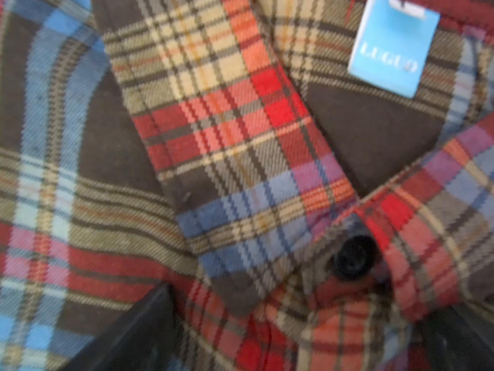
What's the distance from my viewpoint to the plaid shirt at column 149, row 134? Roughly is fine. About 0.08 m.
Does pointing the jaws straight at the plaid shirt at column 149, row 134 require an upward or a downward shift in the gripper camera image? Up.
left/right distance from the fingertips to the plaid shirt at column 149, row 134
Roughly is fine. 0.04 m left.
